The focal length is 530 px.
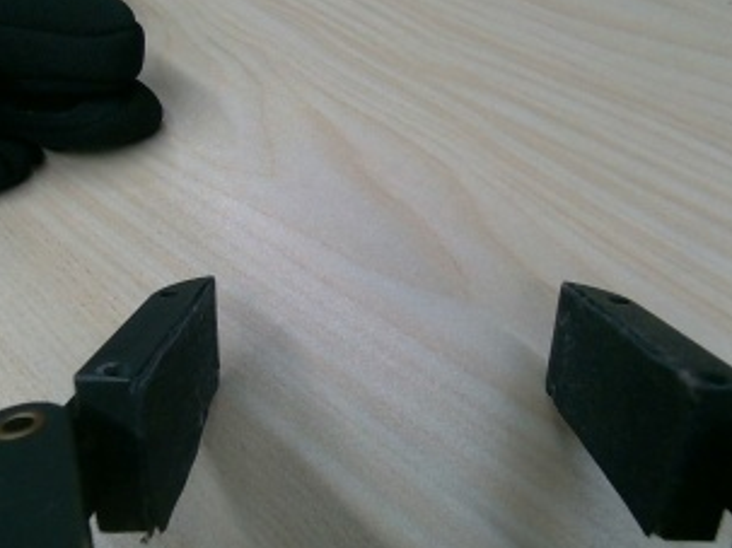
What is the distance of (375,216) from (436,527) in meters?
0.069

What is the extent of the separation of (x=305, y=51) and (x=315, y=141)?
0.037 metres

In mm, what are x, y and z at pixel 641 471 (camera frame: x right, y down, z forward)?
(36, 26, 71)

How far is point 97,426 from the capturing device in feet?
0.198

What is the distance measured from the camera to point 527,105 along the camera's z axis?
0.152 meters

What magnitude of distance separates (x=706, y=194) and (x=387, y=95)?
0.087 metres

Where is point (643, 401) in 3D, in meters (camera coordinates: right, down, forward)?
(0.036, 0.017, 0.071)

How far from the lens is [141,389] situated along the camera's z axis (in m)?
0.060

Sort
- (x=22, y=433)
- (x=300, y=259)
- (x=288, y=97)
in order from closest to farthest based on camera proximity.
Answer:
1. (x=22, y=433)
2. (x=300, y=259)
3. (x=288, y=97)

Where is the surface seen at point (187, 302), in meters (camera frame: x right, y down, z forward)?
(-0.027, 0.004, 0.079)

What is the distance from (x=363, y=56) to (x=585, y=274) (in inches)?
3.55

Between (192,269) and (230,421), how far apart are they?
3.7 centimetres

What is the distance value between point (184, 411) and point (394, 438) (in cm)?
4.4

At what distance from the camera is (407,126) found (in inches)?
5.69

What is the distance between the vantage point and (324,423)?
10.2 cm

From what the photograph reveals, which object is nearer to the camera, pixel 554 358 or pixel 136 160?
pixel 554 358

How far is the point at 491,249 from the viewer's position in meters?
0.126

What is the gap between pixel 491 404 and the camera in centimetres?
10.7

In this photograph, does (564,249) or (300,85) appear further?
(300,85)

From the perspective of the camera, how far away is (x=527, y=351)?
0.372 feet

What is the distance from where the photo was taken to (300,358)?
108 millimetres

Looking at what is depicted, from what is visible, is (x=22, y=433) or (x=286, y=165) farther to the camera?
(x=286, y=165)

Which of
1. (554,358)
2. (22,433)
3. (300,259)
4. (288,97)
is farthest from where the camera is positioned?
(288,97)
